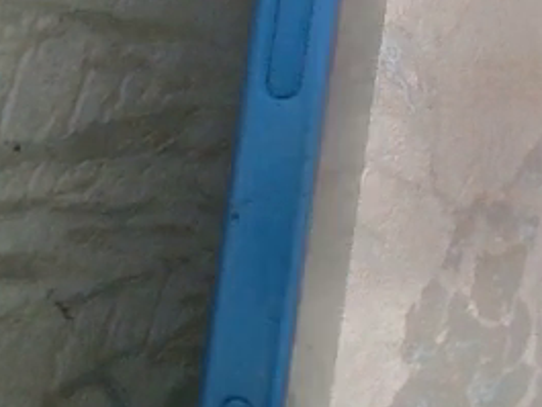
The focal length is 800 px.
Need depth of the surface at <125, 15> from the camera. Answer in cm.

Approximately 10.6 centimetres.

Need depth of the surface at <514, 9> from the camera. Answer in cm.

Approximately 19.1 centimetres.

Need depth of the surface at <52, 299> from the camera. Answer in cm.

Approximately 10.2 centimetres.

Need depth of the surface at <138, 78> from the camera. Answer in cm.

Approximately 10.9 centimetres.

